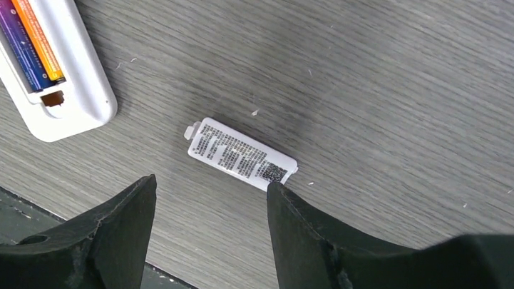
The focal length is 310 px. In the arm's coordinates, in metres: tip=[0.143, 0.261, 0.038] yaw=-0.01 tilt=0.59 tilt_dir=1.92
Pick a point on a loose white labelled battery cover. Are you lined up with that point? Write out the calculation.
Loose white labelled battery cover: at (241, 155)
Going straight down, the gripper lands at: (219, 170)
Gap right in the image ≈ 0.011 m
Gap up in the image ≈ 0.009 m
Image right, in the arm's axes = (cos(yaw), sin(yaw)) = (cos(-0.01), sin(-0.01)) = (1.000, -0.010)
Image up, in the arm's axes = (-sin(yaw), cos(yaw)) = (0.010, 1.000)
Move = gap right × image right + gap up × image up = 0.011 × (1.000, -0.010) + 0.009 × (0.010, 1.000) = (0.011, 0.009) m
Goal = tip + move = (0.143, 0.261) + (0.011, 0.009) = (0.154, 0.270) m
Distance to move = √(0.011² + 0.009²) = 0.014 m
Lined up (within 0.02 m)? 0.014 < 0.02, so yes
